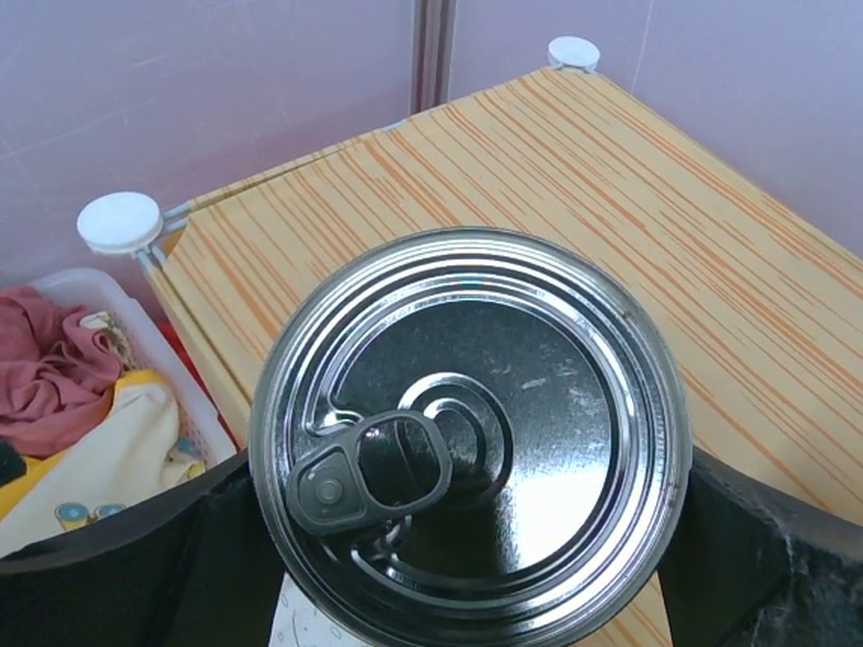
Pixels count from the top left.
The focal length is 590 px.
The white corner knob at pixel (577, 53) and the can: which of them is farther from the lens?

white corner knob

